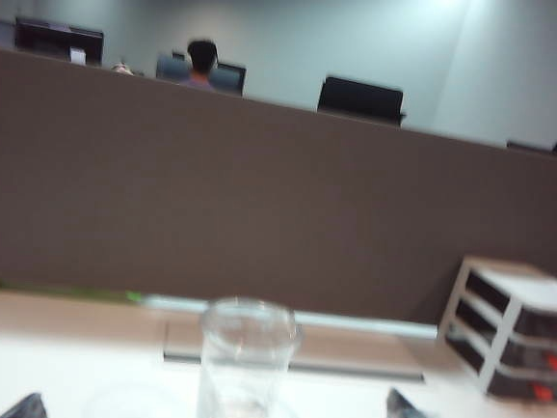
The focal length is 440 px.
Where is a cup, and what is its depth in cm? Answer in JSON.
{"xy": [243, 381], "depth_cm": 37.6}
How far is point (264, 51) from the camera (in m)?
3.97
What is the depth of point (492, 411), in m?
0.59
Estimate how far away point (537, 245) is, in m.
0.73
